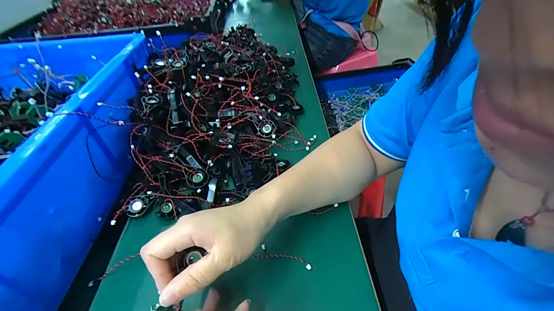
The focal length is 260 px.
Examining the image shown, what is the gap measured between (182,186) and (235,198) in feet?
0.263

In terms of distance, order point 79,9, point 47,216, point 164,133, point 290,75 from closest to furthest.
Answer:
1. point 47,216
2. point 164,133
3. point 290,75
4. point 79,9

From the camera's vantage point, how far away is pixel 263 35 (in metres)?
0.853

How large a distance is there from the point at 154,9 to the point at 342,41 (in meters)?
0.751

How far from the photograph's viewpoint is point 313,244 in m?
0.320

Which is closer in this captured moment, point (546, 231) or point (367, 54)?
point (546, 231)

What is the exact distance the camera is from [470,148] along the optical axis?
0.187 meters

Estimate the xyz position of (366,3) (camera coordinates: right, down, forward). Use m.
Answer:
(0.373, -0.635, 1.101)

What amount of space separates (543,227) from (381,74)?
0.958 meters

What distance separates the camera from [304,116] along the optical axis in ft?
1.688

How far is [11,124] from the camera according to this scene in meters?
0.386

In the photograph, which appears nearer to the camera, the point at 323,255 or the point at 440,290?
the point at 440,290

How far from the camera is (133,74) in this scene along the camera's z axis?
44.6 cm

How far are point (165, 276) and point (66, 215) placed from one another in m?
0.174

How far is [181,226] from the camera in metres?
0.220

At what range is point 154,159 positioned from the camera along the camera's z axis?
383 mm

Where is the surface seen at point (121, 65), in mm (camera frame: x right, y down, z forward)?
(-244, -142, 413)

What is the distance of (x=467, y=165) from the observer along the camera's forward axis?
0.619 feet

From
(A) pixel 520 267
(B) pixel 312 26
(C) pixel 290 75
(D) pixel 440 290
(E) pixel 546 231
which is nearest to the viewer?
(A) pixel 520 267

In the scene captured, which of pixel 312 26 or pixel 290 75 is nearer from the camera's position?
pixel 290 75

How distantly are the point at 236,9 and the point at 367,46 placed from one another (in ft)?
2.029

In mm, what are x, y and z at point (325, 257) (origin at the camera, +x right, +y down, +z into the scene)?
(57, 121, 311)

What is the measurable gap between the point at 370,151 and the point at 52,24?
97.9cm
